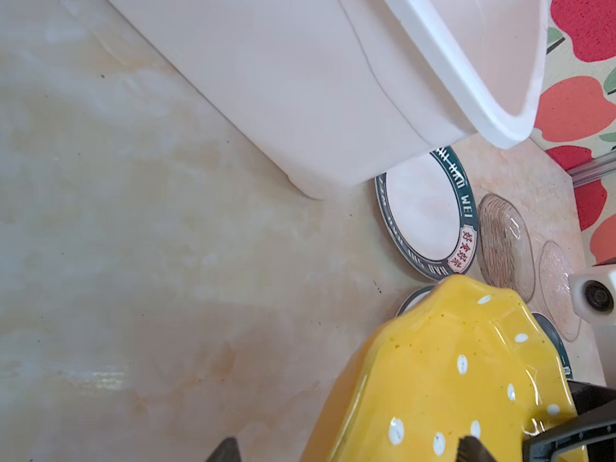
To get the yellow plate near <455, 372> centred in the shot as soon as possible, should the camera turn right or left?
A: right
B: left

A

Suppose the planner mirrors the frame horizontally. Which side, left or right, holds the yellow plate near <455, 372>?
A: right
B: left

B

